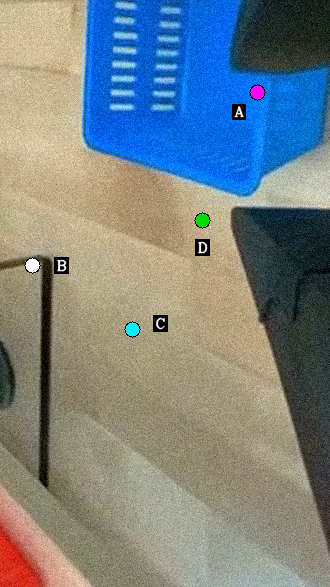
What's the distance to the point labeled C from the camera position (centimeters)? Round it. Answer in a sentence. Measured from the camera, the point labeled C is 41 cm away.
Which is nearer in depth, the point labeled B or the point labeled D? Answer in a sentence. The nearer to the camera, of the point labeled B and the point labeled D, is the point labeled D.
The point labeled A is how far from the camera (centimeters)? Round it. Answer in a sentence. The range from the camera to the point labeled A is 30 cm.
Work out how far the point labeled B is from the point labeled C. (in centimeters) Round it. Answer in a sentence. The point labeled B and the point labeled C are 13 cm apart.
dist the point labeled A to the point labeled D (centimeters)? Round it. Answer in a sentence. As the crow flies, the point labeled A to the point labeled D is 8 cm.
